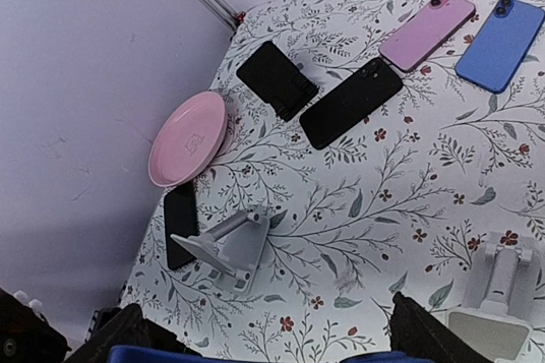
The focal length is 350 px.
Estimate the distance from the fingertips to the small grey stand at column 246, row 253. 14.3 inches
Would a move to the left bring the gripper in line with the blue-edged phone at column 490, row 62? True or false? false
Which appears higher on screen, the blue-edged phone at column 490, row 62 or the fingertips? the blue-edged phone at column 490, row 62
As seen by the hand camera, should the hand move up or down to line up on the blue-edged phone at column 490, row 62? up
